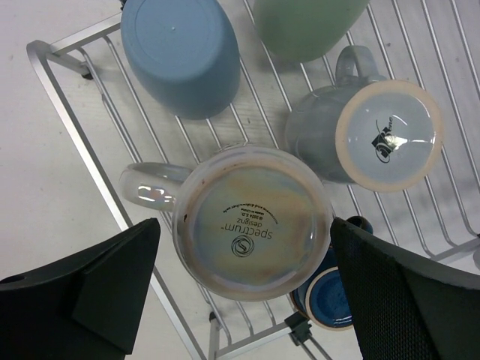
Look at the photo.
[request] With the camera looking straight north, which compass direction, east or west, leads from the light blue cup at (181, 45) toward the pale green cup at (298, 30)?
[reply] East.
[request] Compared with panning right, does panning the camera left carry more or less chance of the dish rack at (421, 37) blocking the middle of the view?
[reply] Less.
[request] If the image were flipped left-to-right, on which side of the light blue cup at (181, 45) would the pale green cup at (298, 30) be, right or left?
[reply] Left.
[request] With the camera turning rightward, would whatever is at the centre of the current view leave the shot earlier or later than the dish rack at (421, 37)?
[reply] Earlier.
